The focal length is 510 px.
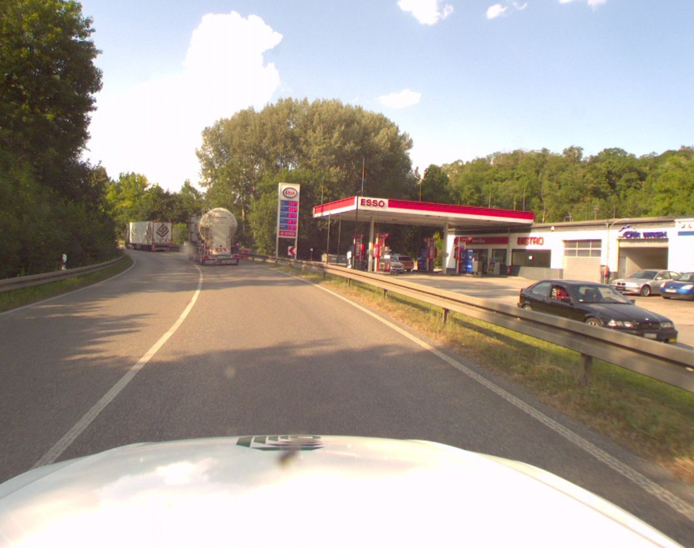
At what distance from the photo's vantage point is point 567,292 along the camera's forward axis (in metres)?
14.8

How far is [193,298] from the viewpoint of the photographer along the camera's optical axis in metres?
13.9

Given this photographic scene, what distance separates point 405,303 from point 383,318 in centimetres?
278

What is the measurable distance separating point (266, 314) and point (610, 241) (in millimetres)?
32361

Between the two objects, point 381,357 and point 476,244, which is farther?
point 476,244

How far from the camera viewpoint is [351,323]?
9.88 meters

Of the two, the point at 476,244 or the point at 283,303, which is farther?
the point at 476,244

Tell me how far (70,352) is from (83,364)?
94 cm

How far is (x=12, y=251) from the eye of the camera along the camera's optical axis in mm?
13747

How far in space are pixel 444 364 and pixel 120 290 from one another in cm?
1319

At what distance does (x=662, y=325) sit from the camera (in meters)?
12.4

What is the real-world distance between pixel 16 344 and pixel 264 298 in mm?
7275

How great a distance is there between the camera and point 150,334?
8.42 metres

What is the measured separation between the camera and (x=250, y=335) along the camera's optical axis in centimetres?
842

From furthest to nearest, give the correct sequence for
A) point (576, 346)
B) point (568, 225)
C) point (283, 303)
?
point (568, 225)
point (283, 303)
point (576, 346)

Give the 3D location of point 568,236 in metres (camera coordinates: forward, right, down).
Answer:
(40.48, 15.77, -2.82)

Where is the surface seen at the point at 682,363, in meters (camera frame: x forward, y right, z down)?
(4.59, 2.60, 0.68)

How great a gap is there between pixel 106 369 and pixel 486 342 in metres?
5.24

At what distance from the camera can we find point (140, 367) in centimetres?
623

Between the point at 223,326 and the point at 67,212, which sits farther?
the point at 67,212

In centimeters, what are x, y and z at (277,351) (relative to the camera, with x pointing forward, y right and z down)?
(723, -103, 108)

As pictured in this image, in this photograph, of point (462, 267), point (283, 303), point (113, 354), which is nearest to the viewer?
point (113, 354)

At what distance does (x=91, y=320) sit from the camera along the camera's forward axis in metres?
9.74
